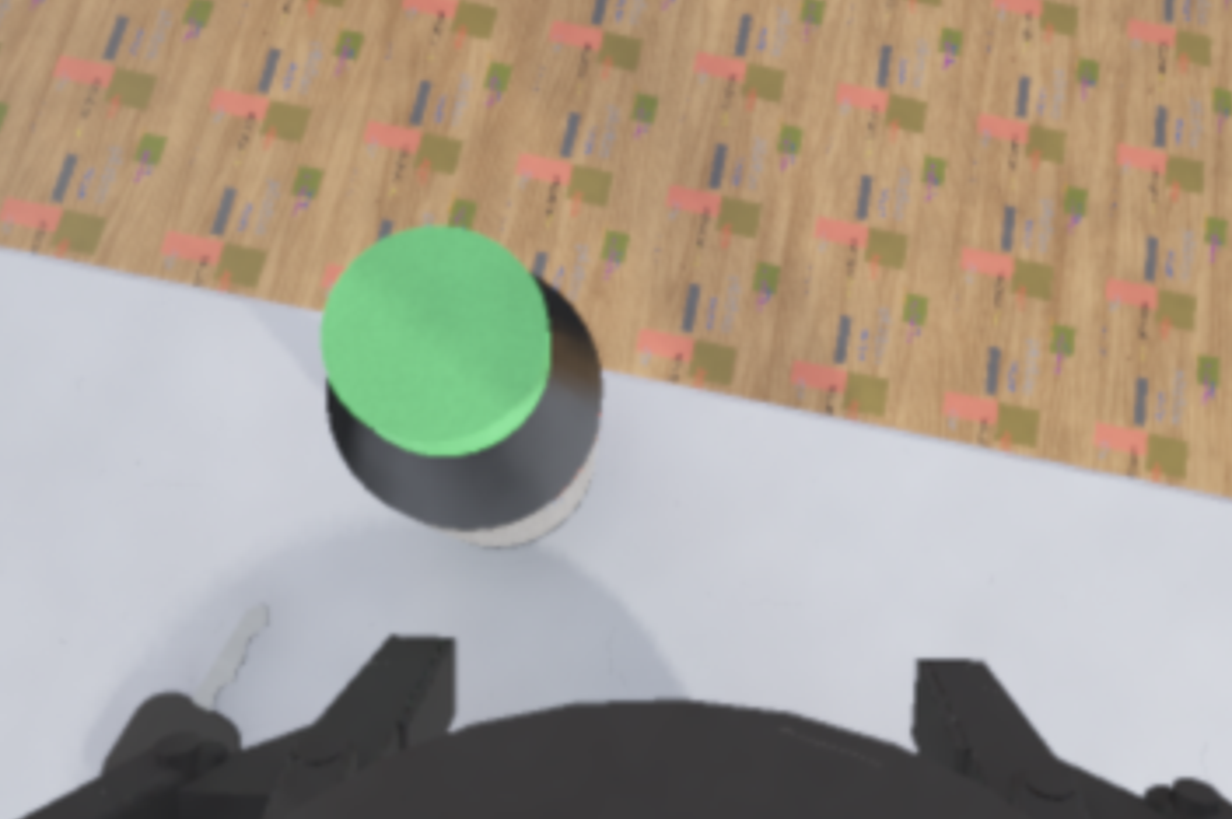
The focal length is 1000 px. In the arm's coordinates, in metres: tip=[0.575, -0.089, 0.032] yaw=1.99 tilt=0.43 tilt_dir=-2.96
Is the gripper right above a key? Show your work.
Key: at (190, 708)
Where the gripper would land: (636, 644)
Gap right in the image ~ -0.103 m
Gap up in the image ~ -0.018 m
Image right, in the arm's axes = (cos(yaw), sin(yaw)) = (cos(1.99), sin(1.99)) = (-0.407, 0.913)
Image up, in the arm's axes = (-sin(yaw), cos(yaw)) = (-0.913, -0.407)
Move = gap right * image right + gap up * image up = -0.103 * (-0.407, 0.913) + (-0.018) * (-0.913, -0.407) = (0.058, -0.087) m
Target = tip + move = (0.575, -0.089) + (0.058, -0.087) = (0.633, -0.176) m
Length of the move = sqrt(0.058**2 + (-0.087)**2) = 0.105 m
Lined up (within 0.02 m)? 0.105 >= 0.02, so no
